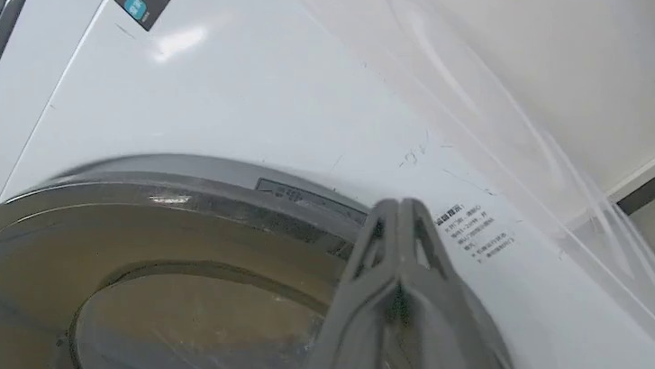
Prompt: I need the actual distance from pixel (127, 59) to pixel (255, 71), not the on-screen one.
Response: Approximately 7.8 centimeters

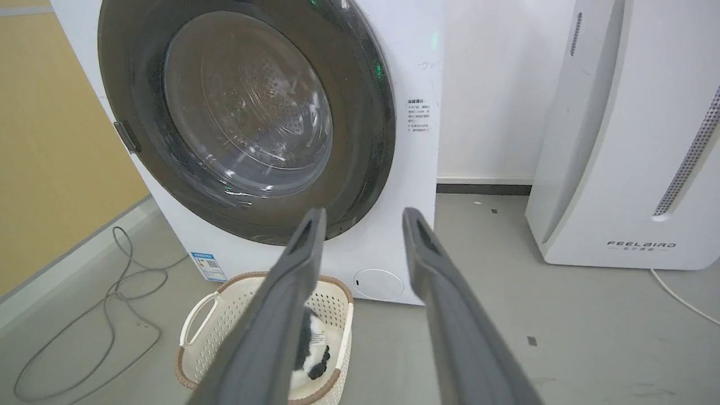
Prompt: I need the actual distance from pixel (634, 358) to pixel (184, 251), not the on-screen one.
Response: Approximately 122.7 centimeters

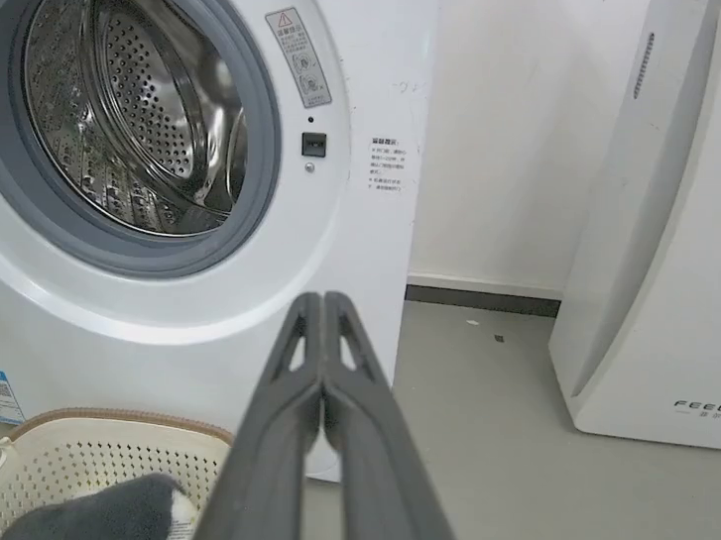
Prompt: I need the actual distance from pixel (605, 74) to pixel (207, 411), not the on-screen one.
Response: Approximately 81.4 centimeters

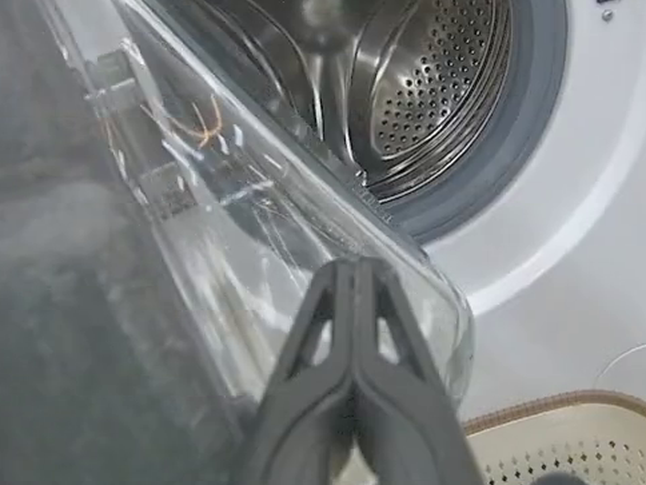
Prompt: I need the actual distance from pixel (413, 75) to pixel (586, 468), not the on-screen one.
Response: Approximately 52.8 centimeters

